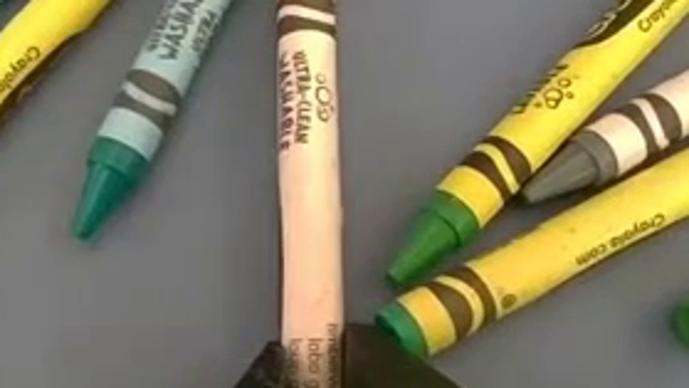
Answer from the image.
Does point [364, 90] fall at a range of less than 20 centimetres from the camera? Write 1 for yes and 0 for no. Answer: 1
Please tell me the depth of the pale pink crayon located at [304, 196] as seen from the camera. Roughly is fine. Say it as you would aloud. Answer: ten centimetres
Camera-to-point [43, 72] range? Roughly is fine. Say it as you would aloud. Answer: ten centimetres
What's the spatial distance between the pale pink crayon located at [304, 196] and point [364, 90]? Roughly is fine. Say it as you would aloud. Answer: two centimetres
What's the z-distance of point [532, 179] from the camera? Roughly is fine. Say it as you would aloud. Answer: eleven centimetres
